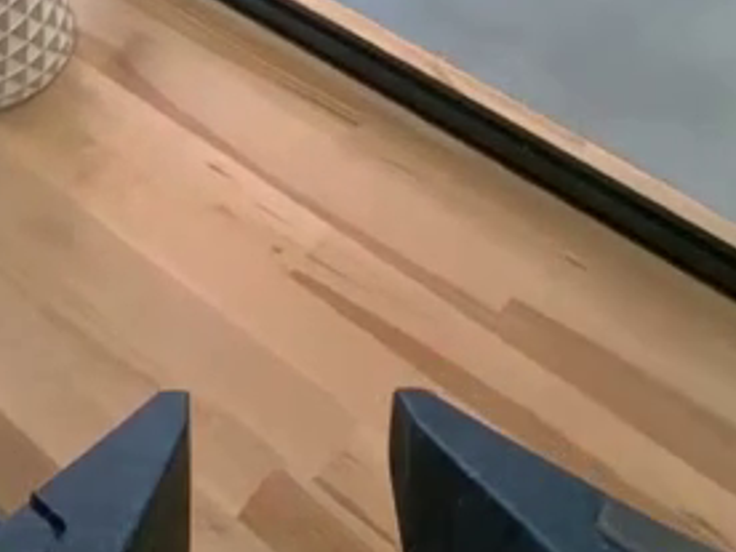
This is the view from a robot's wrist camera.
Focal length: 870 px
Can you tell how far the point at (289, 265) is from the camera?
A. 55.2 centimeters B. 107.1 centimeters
A.

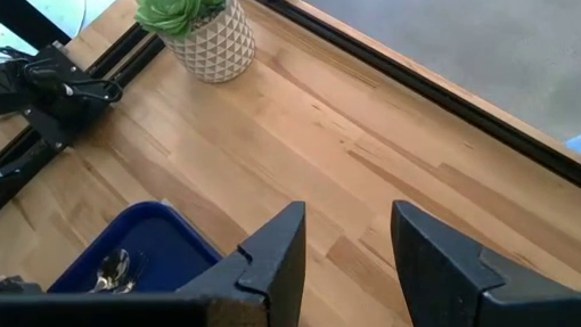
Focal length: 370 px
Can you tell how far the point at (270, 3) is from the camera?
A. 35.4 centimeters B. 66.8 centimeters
B.

